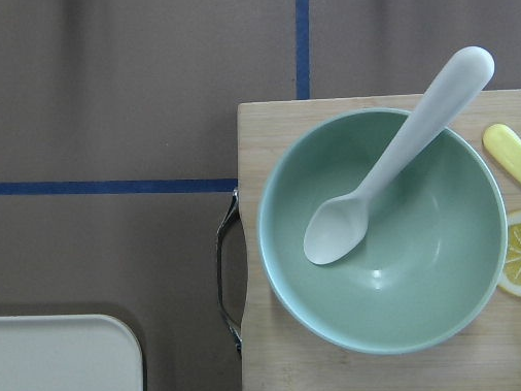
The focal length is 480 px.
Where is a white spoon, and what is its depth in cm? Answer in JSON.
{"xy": [390, 160], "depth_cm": 26.9}
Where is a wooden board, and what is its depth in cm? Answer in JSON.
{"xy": [277, 378], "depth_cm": 32.9}
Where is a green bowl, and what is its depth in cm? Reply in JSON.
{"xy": [430, 263], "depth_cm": 29.4}
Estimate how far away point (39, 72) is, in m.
0.382
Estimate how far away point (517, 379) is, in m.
0.317
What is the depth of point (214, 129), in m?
0.365
